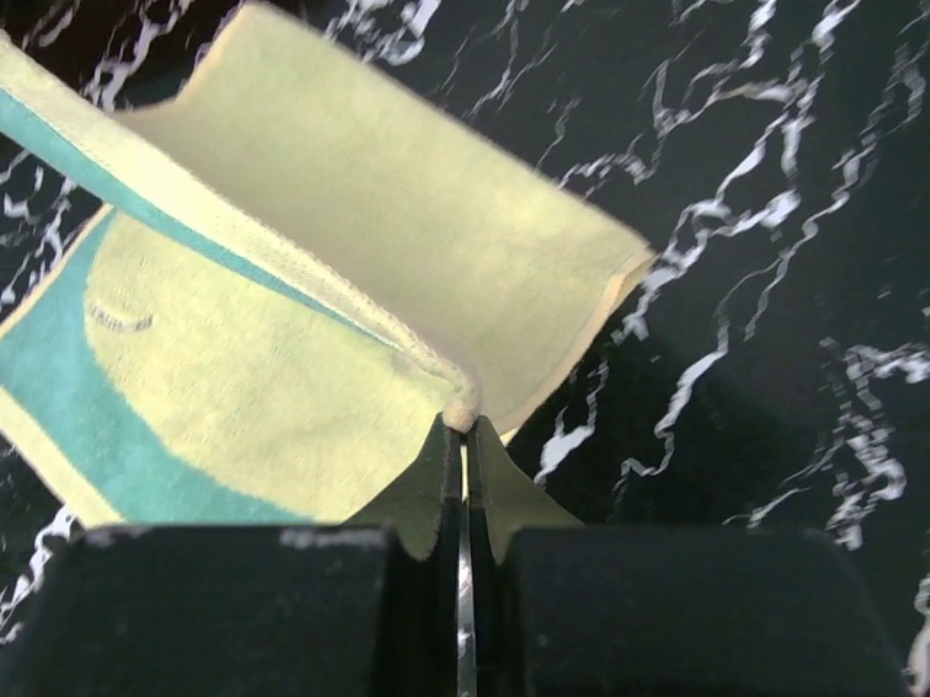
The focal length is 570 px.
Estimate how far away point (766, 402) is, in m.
0.27
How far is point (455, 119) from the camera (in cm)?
30.2
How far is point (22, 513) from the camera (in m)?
0.28
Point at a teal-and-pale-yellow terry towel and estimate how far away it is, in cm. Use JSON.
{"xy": [346, 209], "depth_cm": 29.0}
